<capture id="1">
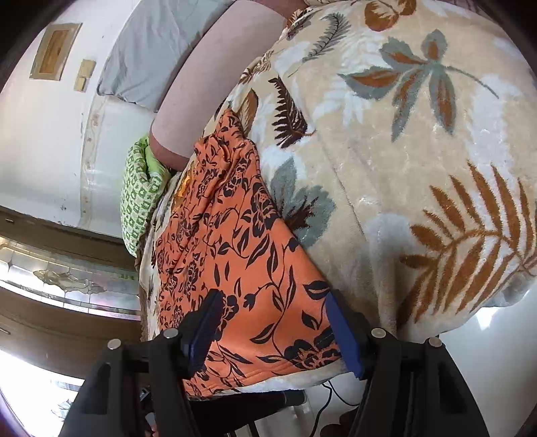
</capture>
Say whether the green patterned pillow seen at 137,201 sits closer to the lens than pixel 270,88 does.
no
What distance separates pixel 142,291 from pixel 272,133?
89cm
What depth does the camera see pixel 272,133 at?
28cm
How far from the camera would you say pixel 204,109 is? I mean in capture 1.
58cm
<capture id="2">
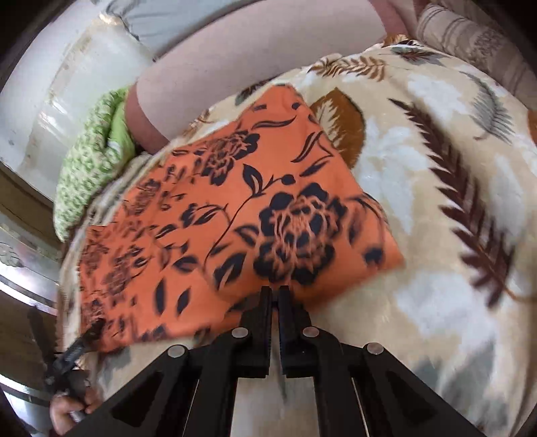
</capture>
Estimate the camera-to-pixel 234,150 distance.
19cm
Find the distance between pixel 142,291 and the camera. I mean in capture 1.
80cm
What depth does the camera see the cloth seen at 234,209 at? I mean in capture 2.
17cm
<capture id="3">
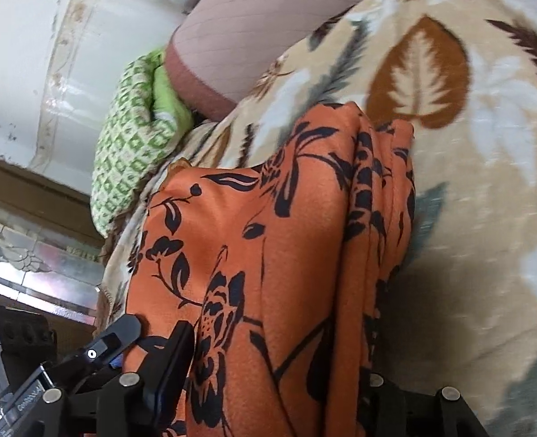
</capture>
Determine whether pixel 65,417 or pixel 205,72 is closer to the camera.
pixel 65,417
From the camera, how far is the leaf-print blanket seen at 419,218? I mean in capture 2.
12cm
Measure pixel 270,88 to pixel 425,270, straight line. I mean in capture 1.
39cm
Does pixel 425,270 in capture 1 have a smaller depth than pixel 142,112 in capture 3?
yes
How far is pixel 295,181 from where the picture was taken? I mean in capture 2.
15cm
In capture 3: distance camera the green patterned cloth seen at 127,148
57cm
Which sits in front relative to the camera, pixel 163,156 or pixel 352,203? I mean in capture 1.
pixel 352,203
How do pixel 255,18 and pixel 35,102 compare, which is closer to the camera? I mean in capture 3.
pixel 255,18
